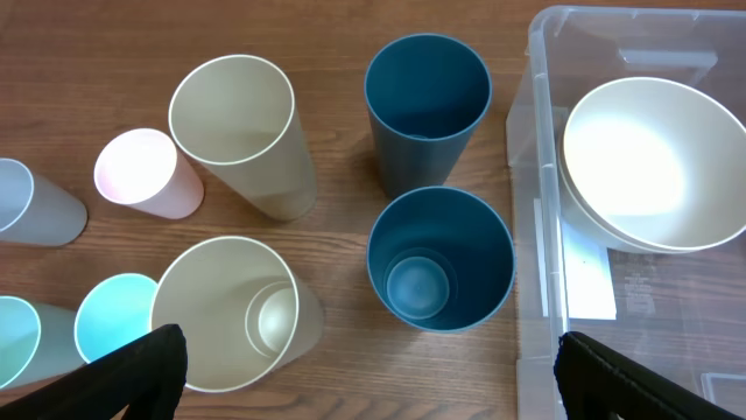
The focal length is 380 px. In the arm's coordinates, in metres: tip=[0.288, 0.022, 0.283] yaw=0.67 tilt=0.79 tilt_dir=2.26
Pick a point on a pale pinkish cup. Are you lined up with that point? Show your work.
Pale pinkish cup: at (146, 179)
Where the gripper would land if it went straight down: (379, 343)
Error right in the image ≈ -0.227 m
Error up in the image ≈ 0.148 m
Image right, in the arm's axes = (cos(yaw), sin(yaw)) = (cos(0.67), sin(0.67)) = (0.784, 0.621)
Image up, in the arm's axes = (-sin(yaw), cos(yaw)) = (-0.621, 0.784)
Move = error right × image right + error up × image up = -0.227 × (0.784, 0.621) + 0.148 × (-0.621, 0.784) = (-0.270, -0.025) m
Goal = tip + move = (0.288, 0.022) + (-0.270, -0.025) = (0.018, -0.003) m
Length of the move = √((-0.270)² + (-0.025)²) = 0.271 m
Lined up (within 0.02 m)? 0.271 ≥ 0.02, so no
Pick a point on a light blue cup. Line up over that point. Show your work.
Light blue cup: at (112, 320)
Where the gripper would land if it went straight down: (379, 343)
Error right in the image ≈ -0.240 m
Error up in the image ≈ 0.016 m
Image right, in the arm's axes = (cos(yaw), sin(yaw)) = (cos(0.67), sin(0.67)) = (0.784, 0.621)
Image up, in the arm's axes = (-sin(yaw), cos(yaw)) = (-0.621, 0.784)
Move = error right × image right + error up × image up = -0.240 × (0.784, 0.621) + 0.016 × (-0.621, 0.784) = (-0.198, -0.136) m
Goal = tip + move = (0.288, 0.022) + (-0.198, -0.136) = (0.090, -0.114) m
Length of the move = √((-0.198)² + (-0.136)²) = 0.240 m
Lined up before moving (within 0.02 m)? 0.240 ≥ 0.02, so no
